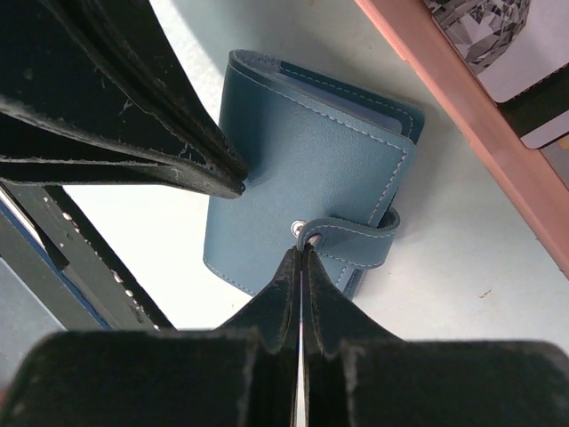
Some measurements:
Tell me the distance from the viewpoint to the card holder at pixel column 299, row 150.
13.6 cm from the camera.
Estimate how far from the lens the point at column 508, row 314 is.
Roughly 15.8 cm from the viewpoint.
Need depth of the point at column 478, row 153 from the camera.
8.9 cm from the camera.
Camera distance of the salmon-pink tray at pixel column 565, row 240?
About 9.8 cm from the camera.
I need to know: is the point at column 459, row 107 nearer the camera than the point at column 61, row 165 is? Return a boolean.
true
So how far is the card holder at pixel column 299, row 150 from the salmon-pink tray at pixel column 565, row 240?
My estimate is 8.5 cm.
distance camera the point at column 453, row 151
13.5 cm or so.
